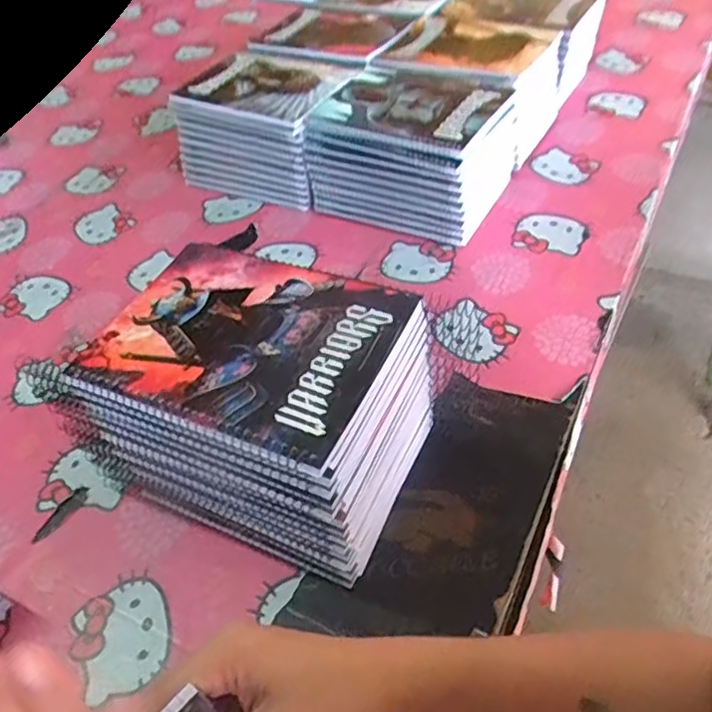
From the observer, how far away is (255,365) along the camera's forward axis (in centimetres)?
40.9

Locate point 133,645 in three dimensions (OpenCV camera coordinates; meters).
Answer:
(-0.161, 0.209, 0.459)

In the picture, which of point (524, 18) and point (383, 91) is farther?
point (524, 18)

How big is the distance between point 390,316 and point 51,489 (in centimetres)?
35.3

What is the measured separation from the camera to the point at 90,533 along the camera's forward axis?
528mm

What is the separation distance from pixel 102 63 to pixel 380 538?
45.91 inches

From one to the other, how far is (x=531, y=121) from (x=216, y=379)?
588mm

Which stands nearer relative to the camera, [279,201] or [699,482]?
[279,201]

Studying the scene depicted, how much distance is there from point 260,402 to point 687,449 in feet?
5.006

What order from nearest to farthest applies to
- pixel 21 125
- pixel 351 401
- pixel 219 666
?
pixel 219 666 < pixel 351 401 < pixel 21 125

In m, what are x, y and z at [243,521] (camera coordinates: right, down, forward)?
(-0.082, 0.121, 0.465)

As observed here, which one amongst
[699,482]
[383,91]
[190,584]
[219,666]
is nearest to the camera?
[219,666]

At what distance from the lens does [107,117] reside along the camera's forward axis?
1.087 meters

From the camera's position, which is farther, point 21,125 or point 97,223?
point 21,125

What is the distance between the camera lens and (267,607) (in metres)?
0.467

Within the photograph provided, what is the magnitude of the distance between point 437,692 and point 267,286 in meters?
0.281

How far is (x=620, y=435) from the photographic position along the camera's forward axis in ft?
5.384

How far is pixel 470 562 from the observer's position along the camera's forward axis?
1.575ft

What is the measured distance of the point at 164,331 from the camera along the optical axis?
1.439 feet

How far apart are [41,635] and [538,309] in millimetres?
522

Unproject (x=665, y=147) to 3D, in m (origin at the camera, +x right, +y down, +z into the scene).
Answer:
(0.416, -0.280, 0.852)

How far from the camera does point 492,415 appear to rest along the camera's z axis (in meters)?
0.567

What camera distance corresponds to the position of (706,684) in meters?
0.355
